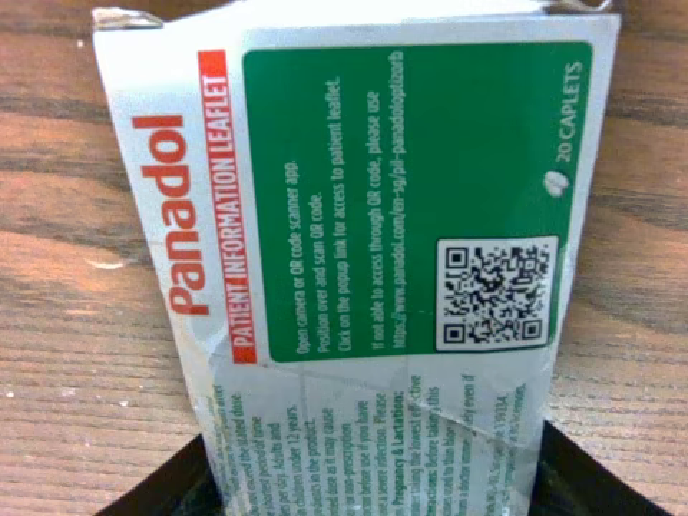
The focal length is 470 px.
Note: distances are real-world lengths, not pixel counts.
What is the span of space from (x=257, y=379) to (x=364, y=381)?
1.5 centimetres

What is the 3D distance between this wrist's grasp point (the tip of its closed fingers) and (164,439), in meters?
0.045

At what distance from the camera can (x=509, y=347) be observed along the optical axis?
6.3 cm

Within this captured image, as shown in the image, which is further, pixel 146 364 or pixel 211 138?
pixel 146 364

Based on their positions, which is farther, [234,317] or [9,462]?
[9,462]

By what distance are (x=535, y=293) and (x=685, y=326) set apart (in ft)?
0.160

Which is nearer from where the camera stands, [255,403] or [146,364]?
[255,403]

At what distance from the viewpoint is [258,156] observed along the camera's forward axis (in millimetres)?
56

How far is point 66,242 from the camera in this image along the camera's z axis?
0.088 meters

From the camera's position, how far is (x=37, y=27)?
7.4cm

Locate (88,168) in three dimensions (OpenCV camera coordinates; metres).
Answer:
(-0.044, -0.015, 0.082)

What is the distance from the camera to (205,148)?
0.186 feet

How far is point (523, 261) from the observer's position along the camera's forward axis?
59 mm

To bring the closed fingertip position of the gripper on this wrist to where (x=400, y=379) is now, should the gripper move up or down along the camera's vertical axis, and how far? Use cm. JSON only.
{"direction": "up", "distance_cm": 1.7}

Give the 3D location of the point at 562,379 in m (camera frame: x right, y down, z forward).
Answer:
(0.044, 0.025, 0.092)

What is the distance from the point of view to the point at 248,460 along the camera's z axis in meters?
0.070

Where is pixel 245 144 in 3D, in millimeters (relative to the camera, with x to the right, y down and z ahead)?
(-12, -14, 56)

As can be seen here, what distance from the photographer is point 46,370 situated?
3.90 inches

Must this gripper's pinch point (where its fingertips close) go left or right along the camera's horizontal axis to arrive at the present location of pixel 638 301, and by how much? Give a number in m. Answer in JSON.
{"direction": "right", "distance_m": 0.051}

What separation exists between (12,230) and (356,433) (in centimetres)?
7.2

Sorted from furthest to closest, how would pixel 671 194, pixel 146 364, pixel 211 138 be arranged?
pixel 146 364, pixel 671 194, pixel 211 138

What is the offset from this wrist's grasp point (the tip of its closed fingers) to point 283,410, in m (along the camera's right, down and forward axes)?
(-0.013, -0.012, -0.028)

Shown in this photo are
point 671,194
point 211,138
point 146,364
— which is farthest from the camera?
point 146,364

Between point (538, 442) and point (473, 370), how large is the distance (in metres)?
0.017

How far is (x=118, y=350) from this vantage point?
0.096m

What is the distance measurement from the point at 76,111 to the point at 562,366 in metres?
0.100
